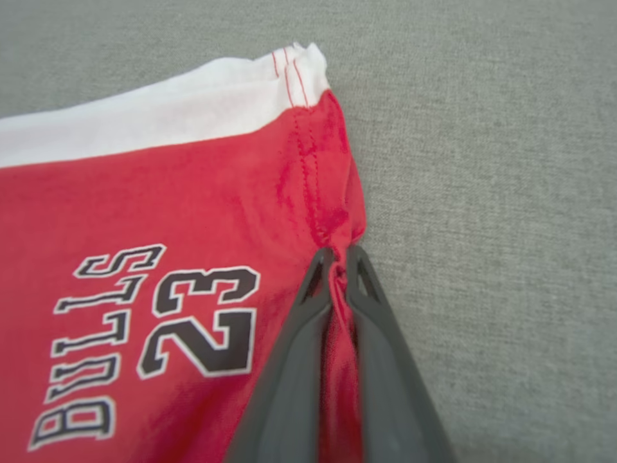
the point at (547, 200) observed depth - 106 millimetres.
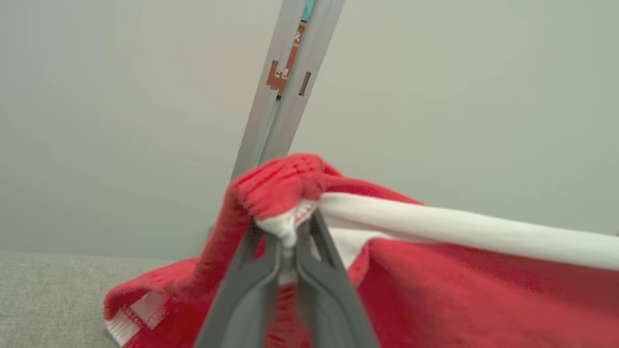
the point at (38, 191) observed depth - 480 millimetres.
